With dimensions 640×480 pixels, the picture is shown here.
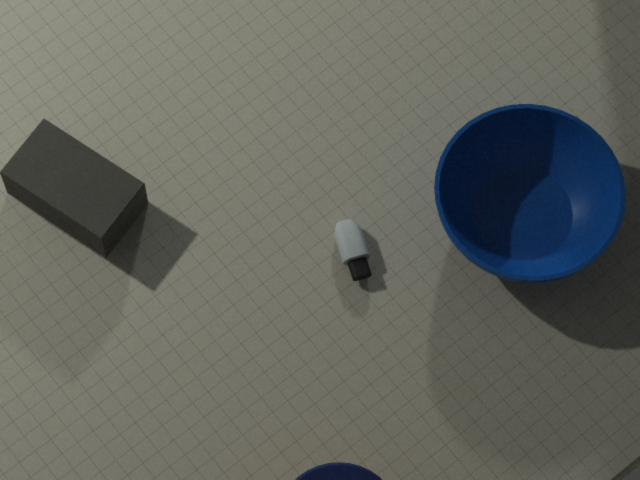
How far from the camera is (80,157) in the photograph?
114.8cm

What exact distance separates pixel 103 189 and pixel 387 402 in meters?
0.219

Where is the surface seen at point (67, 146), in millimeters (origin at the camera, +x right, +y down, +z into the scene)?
(-158, -58, 1150)

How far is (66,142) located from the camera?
115.1 cm

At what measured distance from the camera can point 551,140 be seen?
1173 millimetres

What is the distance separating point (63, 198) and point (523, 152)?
0.294 meters

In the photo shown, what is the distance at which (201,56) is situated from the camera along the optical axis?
1.213 m

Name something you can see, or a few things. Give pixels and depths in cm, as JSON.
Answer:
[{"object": "plug", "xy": [353, 248], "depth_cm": 115.1}]

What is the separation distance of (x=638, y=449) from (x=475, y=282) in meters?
0.144

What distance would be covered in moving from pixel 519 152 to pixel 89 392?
1.024ft

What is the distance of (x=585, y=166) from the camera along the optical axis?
3.832 ft

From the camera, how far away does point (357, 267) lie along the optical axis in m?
1.149

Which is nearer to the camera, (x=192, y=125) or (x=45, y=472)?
(x=45, y=472)

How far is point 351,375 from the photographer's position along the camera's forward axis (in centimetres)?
113.4

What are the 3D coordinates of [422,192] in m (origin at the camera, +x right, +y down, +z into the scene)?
(0.066, -0.030, 1.180)

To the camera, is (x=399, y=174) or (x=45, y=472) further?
(x=399, y=174)

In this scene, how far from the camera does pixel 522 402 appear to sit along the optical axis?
3.707 feet
